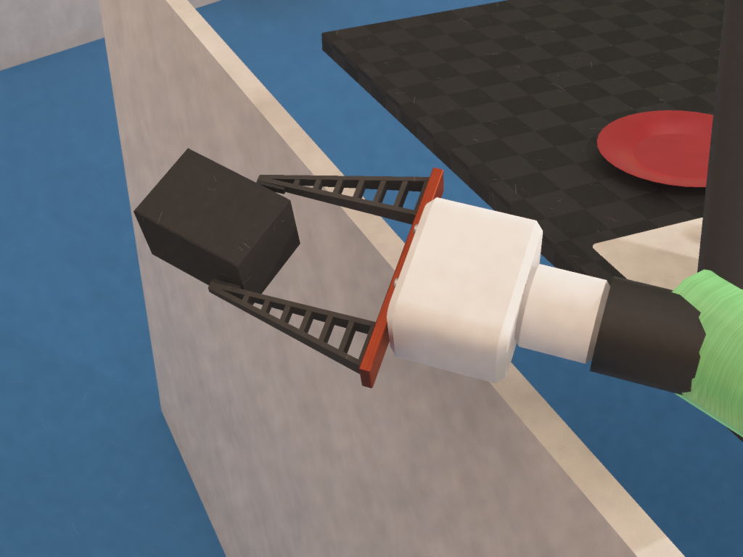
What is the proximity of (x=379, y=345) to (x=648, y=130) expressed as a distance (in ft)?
2.986

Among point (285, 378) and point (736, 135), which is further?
point (285, 378)

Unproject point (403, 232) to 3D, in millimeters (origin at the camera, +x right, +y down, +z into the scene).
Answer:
(68, -96, 2445)

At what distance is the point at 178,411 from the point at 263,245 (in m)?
1.217

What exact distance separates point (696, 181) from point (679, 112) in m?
0.176

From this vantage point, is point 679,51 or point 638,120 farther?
point 679,51

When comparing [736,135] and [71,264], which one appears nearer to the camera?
[736,135]

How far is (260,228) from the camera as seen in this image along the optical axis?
614 millimetres

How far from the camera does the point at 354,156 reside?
2.745m

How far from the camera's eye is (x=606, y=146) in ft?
4.468

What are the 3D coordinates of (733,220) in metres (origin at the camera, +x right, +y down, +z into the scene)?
(0.188, -0.030, 0.606)

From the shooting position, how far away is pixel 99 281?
2312 mm

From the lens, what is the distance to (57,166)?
2.733 metres

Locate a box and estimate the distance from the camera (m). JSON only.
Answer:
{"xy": [218, 224], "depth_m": 0.617}

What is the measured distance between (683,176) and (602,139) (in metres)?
0.110

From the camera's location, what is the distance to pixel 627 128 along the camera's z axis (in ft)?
4.616

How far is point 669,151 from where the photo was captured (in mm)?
1370

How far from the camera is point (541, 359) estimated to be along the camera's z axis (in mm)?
2065
